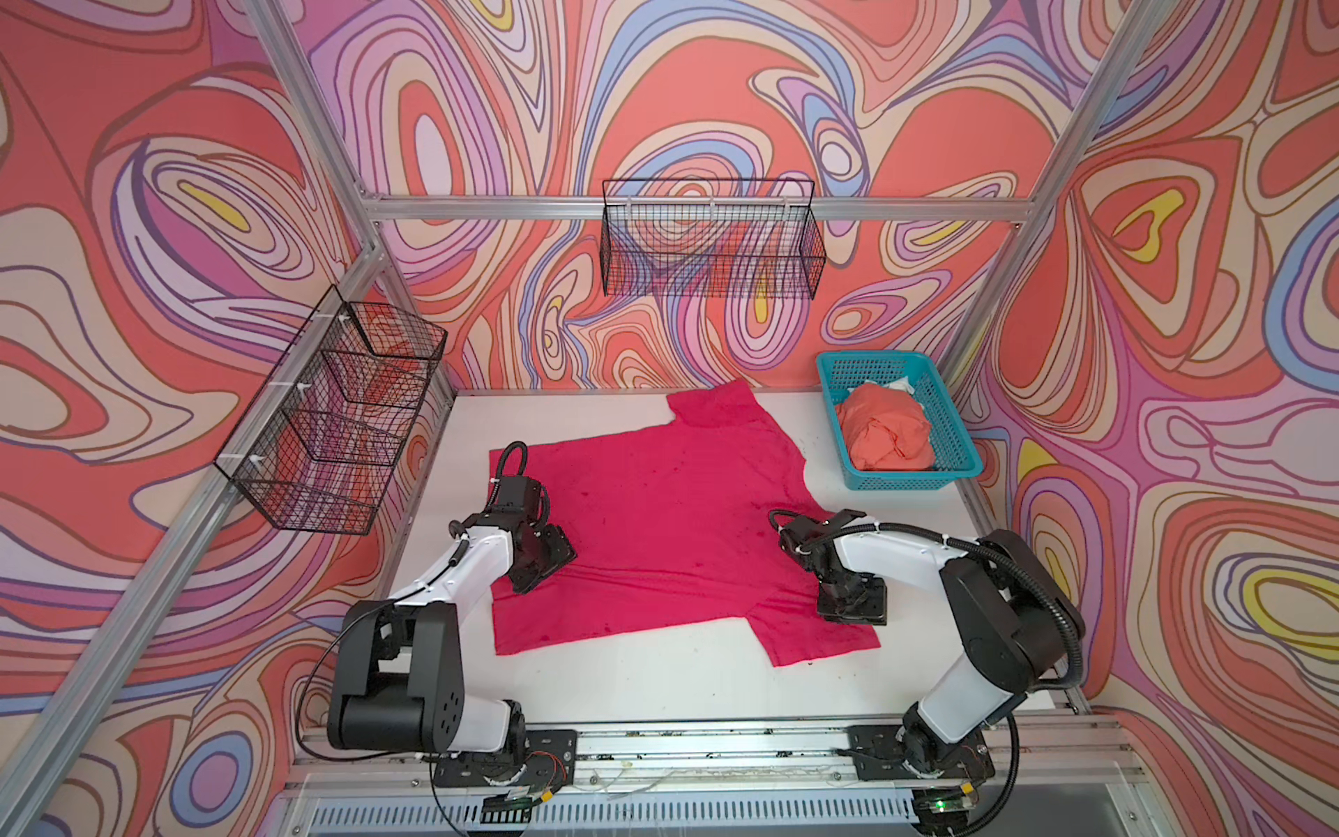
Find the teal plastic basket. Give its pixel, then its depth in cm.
(837, 374), 120.7 cm
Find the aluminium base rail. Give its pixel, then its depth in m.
(707, 780), 0.736 m
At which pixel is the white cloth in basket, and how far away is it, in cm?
(906, 388), 120.3 cm
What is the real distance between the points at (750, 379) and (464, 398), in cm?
70.9
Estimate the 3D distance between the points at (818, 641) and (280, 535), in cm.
84.0
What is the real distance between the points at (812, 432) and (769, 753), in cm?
65.8
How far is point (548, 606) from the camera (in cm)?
88.7
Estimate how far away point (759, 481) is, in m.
1.069
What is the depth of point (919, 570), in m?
0.558
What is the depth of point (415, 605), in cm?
47.6
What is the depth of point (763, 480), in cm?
106.8
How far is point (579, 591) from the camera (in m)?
0.909
